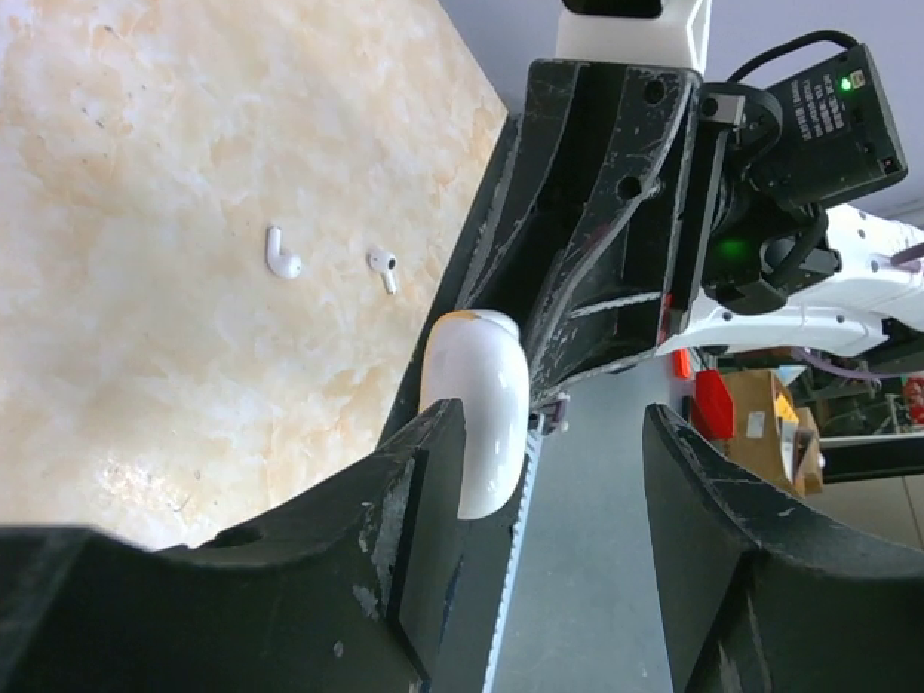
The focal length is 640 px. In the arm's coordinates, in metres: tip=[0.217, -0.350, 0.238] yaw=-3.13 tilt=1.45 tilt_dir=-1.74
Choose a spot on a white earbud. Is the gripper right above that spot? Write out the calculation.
White earbud: at (282, 261)
Going straight down, the gripper lands at: (91, 525)
Gap right in the picture ≈ 0.049 m
Gap up in the picture ≈ 0.154 m
Picture right, in the arm's axes = (cos(yaw), sin(yaw)) = (cos(-3.13), sin(-3.13)) = (-1.000, -0.012)
Picture up, in the arm's axes = (-sin(yaw), cos(yaw)) = (0.012, -1.000)
Move = gap right · picture right + gap up · picture up = 0.049 · (-1.000, -0.012) + 0.154 · (0.012, -1.000) = (-0.047, -0.155) m
New position = tip + move = (0.217, -0.350) + (-0.047, -0.155) = (0.170, -0.505) m
Distance to move = √((-0.047)² + (-0.155)²) = 0.162 m
Lined up (within 0.02 m)? 0.162 ≥ 0.02, so no
